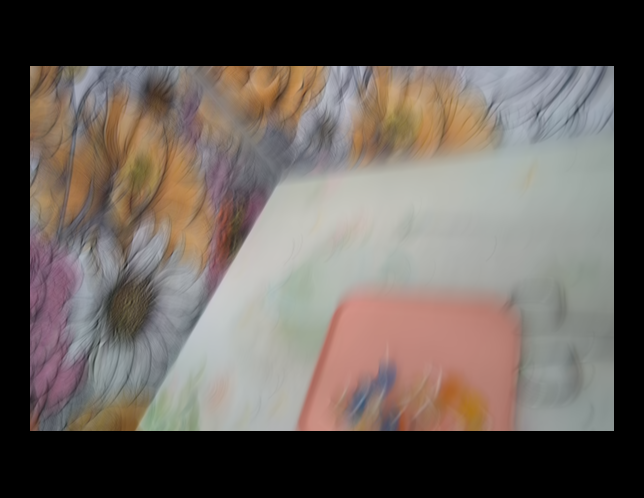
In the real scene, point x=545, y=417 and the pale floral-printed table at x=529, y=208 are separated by nine inches, point to point.
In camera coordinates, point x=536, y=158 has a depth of eighteen inches.
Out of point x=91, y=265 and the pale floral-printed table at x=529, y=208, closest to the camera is the pale floral-printed table at x=529, y=208.
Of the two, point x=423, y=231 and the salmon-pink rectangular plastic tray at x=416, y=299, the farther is point x=423, y=231.
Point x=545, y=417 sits twelve inches from the camera.
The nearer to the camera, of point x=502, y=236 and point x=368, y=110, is point x=502, y=236.
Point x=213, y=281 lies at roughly twenty-nine inches from the camera.
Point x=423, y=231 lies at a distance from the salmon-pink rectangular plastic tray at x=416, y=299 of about four inches.
